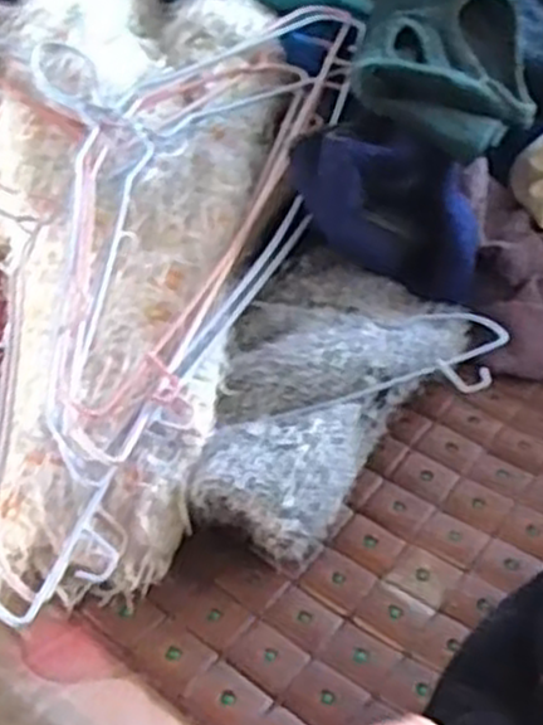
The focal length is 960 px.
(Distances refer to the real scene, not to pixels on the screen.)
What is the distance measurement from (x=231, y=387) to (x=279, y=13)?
13.31 inches

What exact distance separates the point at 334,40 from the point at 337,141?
167 millimetres

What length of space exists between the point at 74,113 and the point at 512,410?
362mm

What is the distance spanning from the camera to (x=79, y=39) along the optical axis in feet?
2.213

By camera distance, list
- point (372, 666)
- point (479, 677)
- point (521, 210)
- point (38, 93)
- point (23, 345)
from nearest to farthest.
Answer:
point (479, 677) < point (372, 666) < point (23, 345) < point (38, 93) < point (521, 210)

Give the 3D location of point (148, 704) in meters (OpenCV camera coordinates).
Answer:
(-0.061, 0.170, 0.502)

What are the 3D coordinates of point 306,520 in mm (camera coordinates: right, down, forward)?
(19, 87, 545)

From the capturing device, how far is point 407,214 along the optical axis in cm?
65.6

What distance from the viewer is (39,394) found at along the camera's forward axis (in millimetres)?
571

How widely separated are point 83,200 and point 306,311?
0.164 m

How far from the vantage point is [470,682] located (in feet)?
1.464

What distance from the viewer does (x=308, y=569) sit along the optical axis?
0.563 metres

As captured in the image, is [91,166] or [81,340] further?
[91,166]

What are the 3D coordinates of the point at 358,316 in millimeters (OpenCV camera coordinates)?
(58, -31, 636)

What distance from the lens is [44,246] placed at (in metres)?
0.625

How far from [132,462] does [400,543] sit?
0.536ft

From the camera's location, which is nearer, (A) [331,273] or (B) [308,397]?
(B) [308,397]

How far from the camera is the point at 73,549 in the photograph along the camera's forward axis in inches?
20.59

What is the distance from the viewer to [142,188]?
0.643m

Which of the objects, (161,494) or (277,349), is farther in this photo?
(277,349)

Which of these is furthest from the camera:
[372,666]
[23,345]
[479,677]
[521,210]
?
[521,210]

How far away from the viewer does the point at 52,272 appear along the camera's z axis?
2.067ft

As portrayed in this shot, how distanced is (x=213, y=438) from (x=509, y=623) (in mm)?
197
